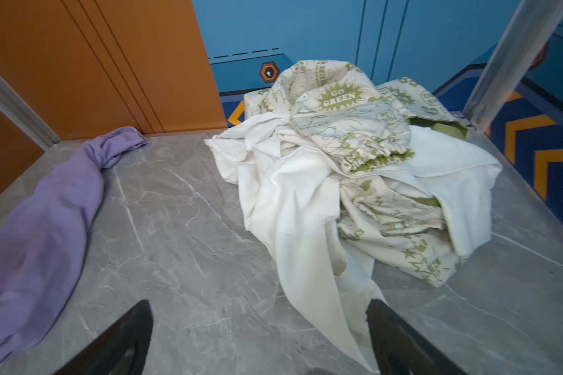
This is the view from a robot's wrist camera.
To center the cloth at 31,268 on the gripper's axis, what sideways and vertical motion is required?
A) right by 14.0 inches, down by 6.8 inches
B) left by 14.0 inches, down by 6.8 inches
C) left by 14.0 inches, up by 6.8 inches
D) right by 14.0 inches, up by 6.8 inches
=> B
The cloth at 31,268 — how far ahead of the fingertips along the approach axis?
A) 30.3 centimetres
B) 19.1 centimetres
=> B
